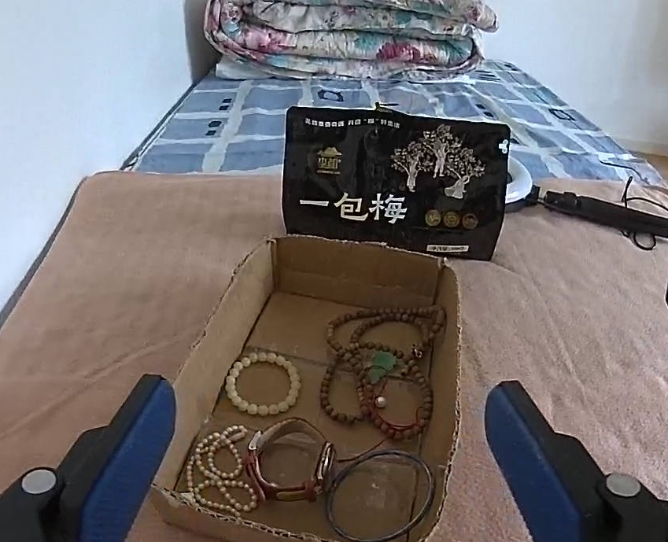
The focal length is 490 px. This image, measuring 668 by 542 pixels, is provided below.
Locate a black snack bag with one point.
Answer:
(395, 197)

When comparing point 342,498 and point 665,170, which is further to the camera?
point 665,170

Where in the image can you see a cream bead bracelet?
(263, 384)

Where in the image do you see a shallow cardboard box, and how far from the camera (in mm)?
(450,374), 326 mm

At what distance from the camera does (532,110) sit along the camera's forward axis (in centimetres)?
108.8

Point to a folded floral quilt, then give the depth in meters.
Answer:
(348,20), 1.095 meters

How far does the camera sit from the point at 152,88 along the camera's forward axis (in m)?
0.864

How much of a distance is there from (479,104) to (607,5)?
1.030m

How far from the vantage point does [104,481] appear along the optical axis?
2.95 inches

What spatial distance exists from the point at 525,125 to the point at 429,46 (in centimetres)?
36.3

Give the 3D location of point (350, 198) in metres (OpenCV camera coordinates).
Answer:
(0.017, -0.075, 0.499)

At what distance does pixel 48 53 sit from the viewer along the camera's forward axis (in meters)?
0.469

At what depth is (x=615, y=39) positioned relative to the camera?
1540 millimetres

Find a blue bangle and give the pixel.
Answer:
(381, 496)

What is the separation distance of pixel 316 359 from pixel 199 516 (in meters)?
0.179

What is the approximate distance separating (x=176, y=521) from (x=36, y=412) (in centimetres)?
16.1

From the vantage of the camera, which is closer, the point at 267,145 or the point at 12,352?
the point at 12,352

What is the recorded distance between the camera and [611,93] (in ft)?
5.513

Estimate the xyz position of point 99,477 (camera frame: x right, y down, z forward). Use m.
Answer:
(-0.042, 0.037, 0.074)

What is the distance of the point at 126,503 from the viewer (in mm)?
80

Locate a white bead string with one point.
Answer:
(218, 473)

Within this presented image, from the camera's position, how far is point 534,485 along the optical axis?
0.082m

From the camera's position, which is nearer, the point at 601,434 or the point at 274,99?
the point at 601,434
